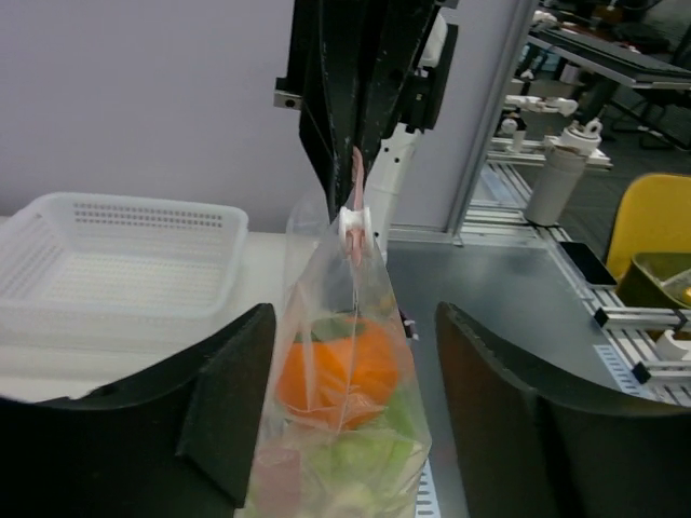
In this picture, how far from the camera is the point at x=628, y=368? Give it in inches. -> I'd estimate 27.5 inches.
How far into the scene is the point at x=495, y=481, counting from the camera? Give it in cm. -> About 7.3 centimeters.
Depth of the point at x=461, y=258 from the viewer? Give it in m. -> It's 0.885 meters away.
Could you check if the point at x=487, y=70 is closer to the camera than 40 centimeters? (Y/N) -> N
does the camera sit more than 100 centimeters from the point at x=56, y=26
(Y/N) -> N
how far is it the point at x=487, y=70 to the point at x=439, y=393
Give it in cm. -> Close to 76.6 centimeters.
